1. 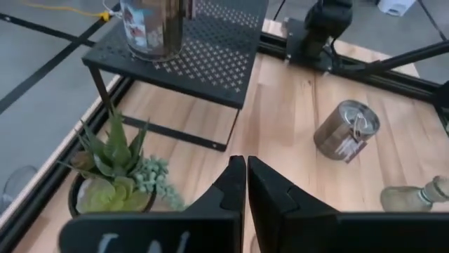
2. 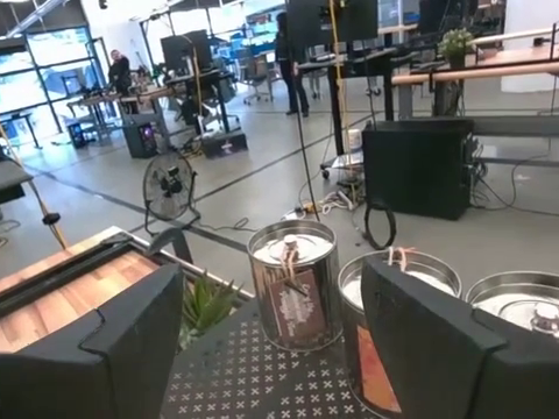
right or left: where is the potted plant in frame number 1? Left
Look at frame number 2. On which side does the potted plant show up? Right
